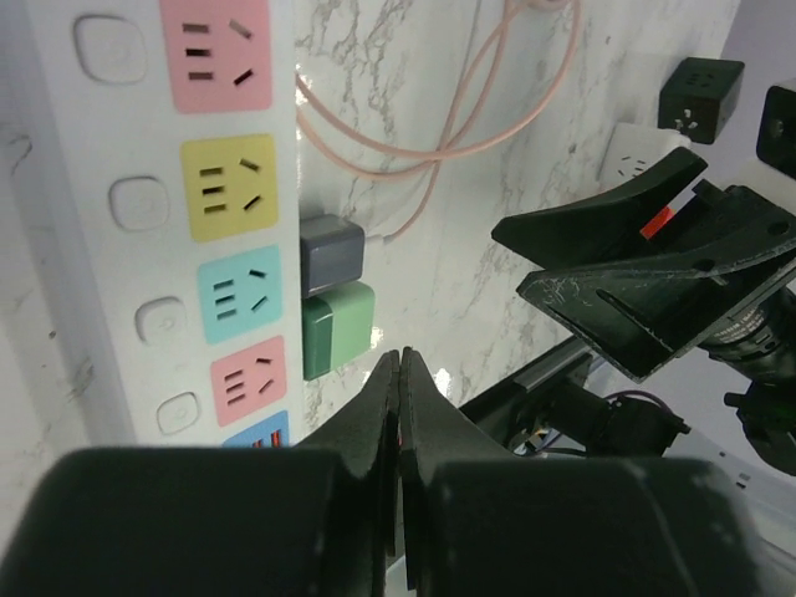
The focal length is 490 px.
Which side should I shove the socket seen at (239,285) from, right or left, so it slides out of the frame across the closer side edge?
right
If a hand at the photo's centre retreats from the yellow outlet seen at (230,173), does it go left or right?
right
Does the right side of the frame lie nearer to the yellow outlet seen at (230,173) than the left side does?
no
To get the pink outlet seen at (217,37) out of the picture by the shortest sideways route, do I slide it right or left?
left
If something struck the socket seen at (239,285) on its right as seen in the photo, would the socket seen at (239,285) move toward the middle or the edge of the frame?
the edge
